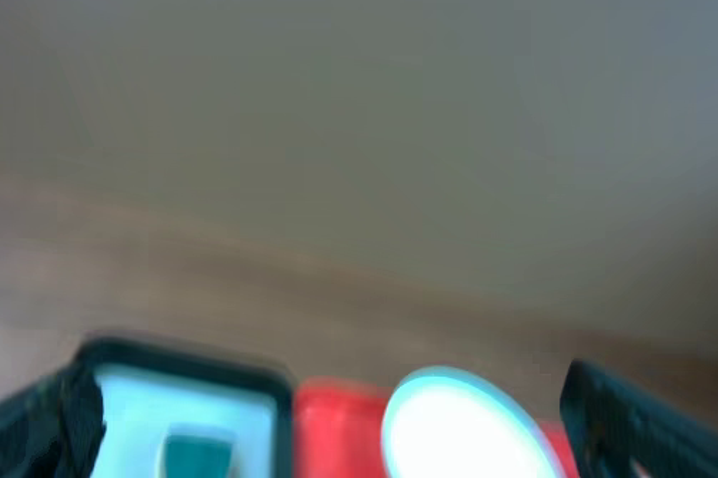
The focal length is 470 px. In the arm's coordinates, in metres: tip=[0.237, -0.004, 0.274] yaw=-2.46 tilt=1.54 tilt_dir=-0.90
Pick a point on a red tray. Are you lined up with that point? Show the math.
Red tray: at (339, 407)
Spot straight below the gripper: below the picture
Offset right in the picture ≈ 0.112 m
Offset up in the picture ≈ 0.254 m
Picture right, in the arm's axes = (cos(yaw), sin(yaw)) = (cos(-2.46), sin(-2.46)) = (-0.777, -0.630)
Picture up, in the arm's axes = (-sin(yaw), cos(yaw)) = (0.630, -0.777)
Move = offset right × picture right + offset up × picture up = 0.112 × (-0.777, -0.630) + 0.254 × (0.630, -0.777) = (0.073, -0.268) m
Target = tip + move = (0.237, -0.004) + (0.073, -0.268) = (0.310, -0.272) m
Distance to move = √(0.073² + (-0.268)²) = 0.278 m
Lined up (within 0.02 m)? 0.278 ≥ 0.02, so no
